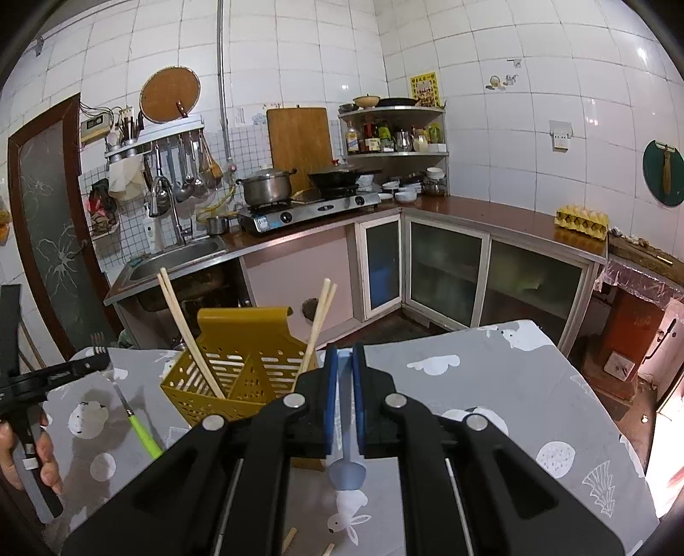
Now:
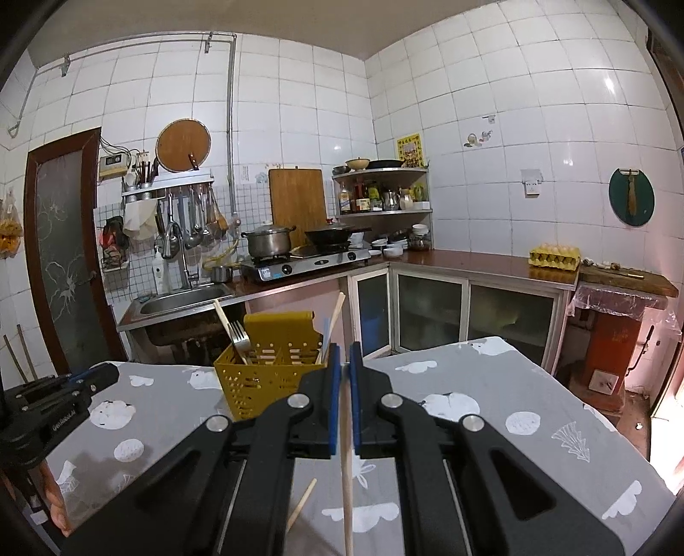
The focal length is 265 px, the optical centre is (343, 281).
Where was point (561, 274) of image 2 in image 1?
[588, 241]
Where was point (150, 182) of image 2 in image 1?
[135, 138]
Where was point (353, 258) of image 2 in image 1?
[361, 202]
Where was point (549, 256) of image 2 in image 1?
[577, 219]
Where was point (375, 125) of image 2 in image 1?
[386, 63]
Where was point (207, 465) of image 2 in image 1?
on the gripper
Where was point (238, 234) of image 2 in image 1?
[234, 181]
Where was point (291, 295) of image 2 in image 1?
[292, 245]
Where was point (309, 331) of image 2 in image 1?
[284, 337]
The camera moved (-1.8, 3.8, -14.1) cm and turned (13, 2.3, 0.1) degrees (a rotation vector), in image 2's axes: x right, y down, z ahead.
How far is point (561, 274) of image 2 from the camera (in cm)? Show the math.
In image 1: (588, 241)
Lens distortion: too large to triangulate
Estimated depth ≈ 94.2 cm
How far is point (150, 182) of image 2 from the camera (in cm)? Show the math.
In image 1: (135, 138)
Lens distortion: too large to triangulate
Estimated depth ≈ 115.8 cm
